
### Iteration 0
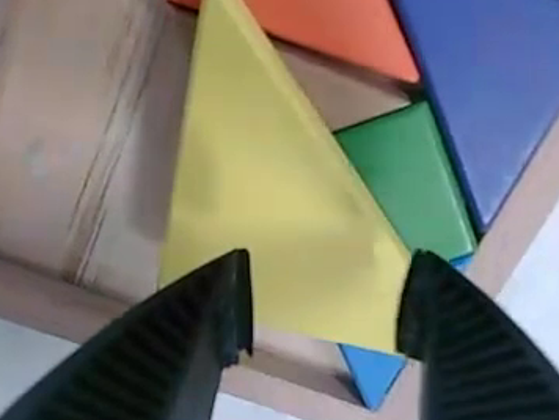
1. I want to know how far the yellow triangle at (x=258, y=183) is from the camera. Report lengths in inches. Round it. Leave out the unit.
5
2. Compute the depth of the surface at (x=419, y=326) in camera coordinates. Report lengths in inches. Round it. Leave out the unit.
4
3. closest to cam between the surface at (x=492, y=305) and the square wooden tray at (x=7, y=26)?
surface at (x=492, y=305)
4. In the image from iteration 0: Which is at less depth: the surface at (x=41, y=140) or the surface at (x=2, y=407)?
surface at (x=41, y=140)

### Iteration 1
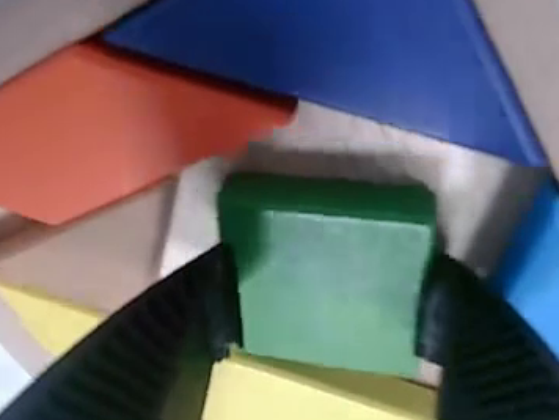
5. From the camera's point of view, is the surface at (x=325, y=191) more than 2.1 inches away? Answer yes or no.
Yes
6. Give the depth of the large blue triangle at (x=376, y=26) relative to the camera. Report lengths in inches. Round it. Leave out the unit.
4
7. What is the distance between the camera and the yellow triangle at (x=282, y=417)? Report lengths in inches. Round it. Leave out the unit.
6

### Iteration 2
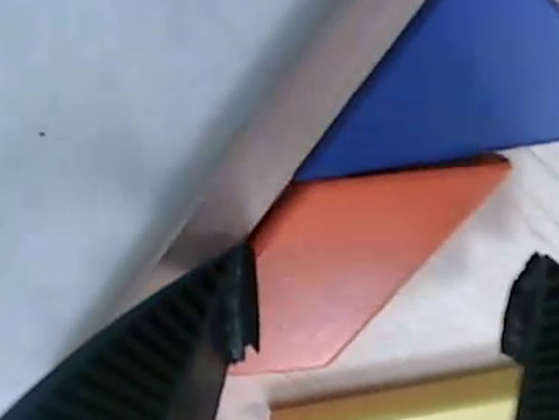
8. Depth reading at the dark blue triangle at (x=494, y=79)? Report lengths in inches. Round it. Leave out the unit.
5
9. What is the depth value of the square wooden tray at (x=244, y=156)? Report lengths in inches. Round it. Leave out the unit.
5
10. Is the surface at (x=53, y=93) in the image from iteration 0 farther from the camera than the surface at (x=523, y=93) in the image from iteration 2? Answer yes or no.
Yes
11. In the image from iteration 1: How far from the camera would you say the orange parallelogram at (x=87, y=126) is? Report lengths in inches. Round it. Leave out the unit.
5
